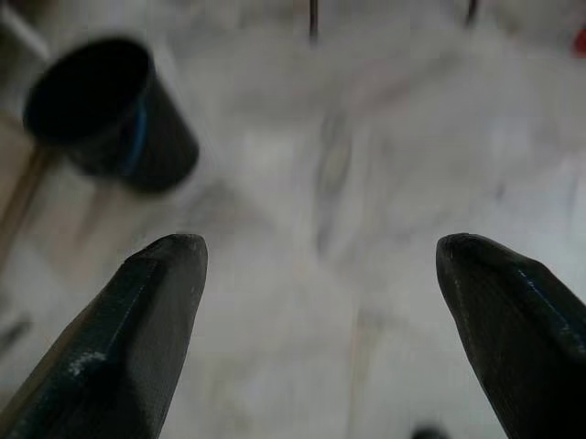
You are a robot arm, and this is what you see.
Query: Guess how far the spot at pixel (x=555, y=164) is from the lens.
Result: 80 centimeters
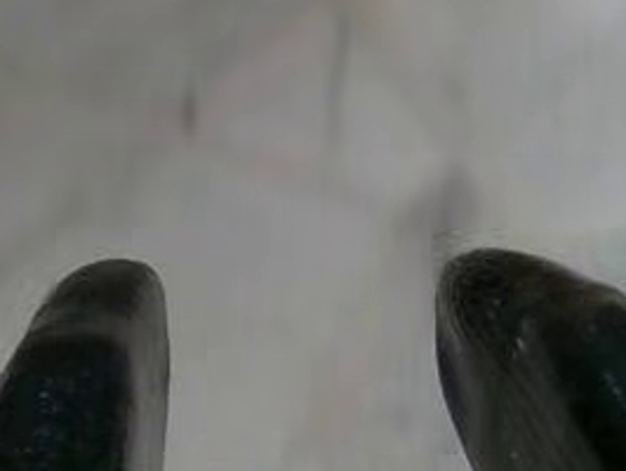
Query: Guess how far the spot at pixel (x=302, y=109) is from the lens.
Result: 83 centimeters
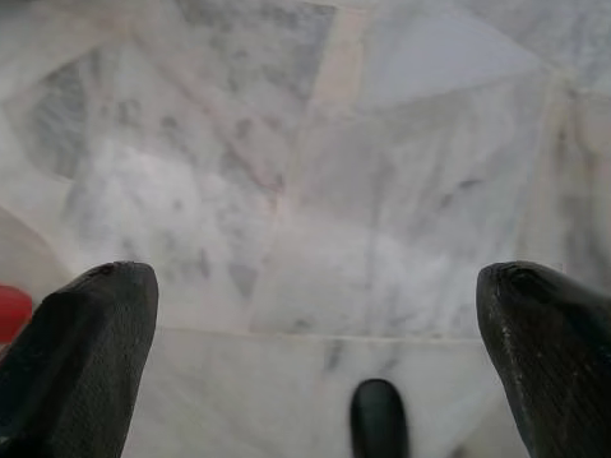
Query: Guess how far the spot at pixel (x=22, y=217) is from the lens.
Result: 80 centimeters
